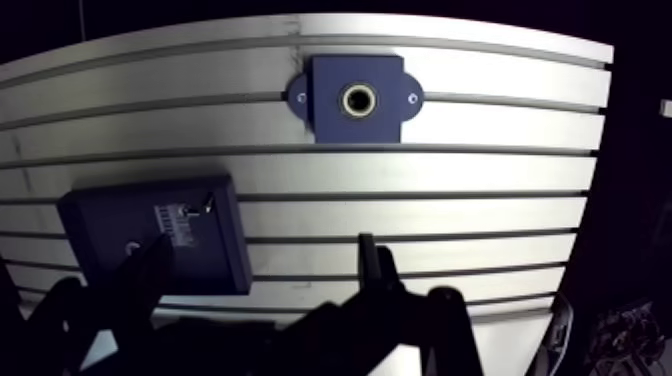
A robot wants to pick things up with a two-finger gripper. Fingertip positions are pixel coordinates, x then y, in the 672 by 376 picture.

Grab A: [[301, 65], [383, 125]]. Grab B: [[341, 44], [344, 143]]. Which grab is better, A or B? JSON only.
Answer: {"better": "B", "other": "finger_hits_object"}

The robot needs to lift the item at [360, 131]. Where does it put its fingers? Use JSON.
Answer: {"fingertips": [[304, 55], [407, 62]]}

